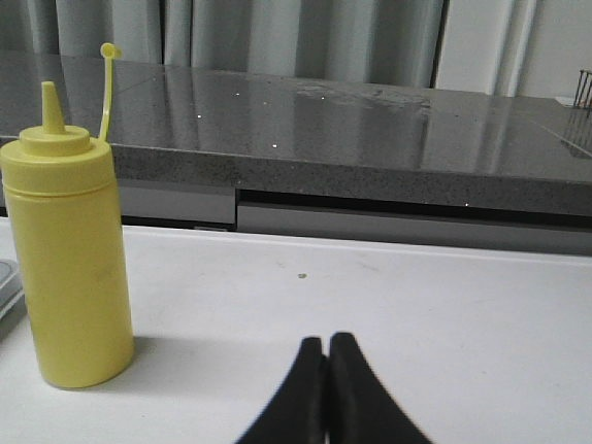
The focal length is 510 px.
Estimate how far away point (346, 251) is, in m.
0.577
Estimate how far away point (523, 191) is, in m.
0.572
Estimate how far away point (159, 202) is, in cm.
59.2
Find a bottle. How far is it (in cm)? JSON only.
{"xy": [58, 170], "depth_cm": 28.5}
